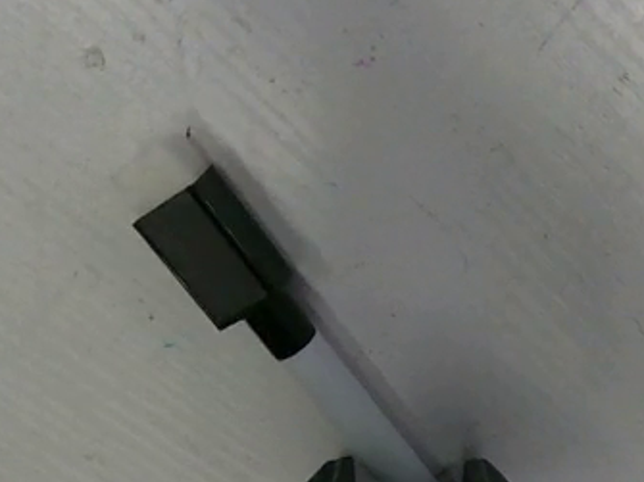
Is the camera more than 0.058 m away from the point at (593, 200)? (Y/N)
Y

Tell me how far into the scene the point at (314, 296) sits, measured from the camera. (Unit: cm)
13.6 cm

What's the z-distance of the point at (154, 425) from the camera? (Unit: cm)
15.2 cm

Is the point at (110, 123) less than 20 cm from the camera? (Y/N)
Y

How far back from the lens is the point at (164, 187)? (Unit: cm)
13.3 cm

